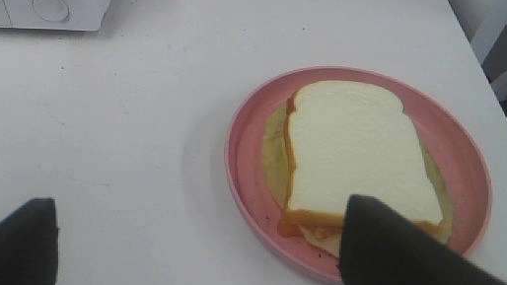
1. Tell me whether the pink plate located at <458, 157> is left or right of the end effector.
right
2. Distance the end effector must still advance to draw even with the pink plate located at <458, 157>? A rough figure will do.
approx. 10 inches
